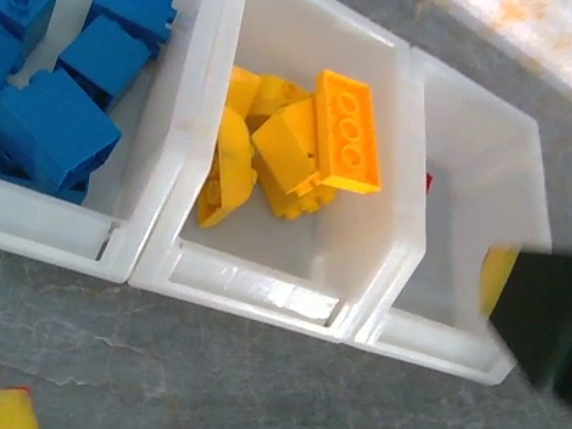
What's the range from the camera to the table seen at x=63, y=322? 10.4 inches.
Along the viewing direction, how far away is the blue bricks seen at x=51, y=129? 9.1 inches.
In this image, which is closer: the point at x=263, y=260 or the point at x=7, y=296? The point at x=7, y=296.
Distance of the point at x=222, y=284 from camera < 20 inches? Yes.
Tell me: the point at x=55, y=307 or the point at x=451, y=39, which is nearer the camera? The point at x=55, y=307.
Is the point at x=170, y=29 less than 6 inches away from where the picture was taken? No.
